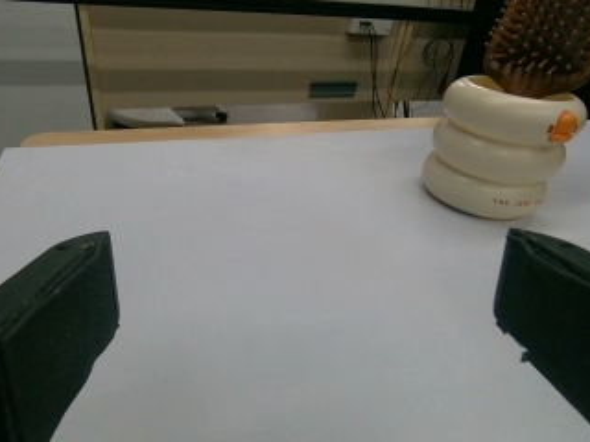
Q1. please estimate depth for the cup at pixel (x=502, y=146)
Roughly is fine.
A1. 31 cm

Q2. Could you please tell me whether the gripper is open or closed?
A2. The gripper is open.

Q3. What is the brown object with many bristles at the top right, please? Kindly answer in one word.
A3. Hairbrush

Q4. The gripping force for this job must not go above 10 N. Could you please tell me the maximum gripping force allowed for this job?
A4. 10 N

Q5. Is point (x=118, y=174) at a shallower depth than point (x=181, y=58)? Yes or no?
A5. yes

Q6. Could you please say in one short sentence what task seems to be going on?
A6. The gripper may be about to handle the cream-coloured holder or the item in it, though the exact task isn't clear.

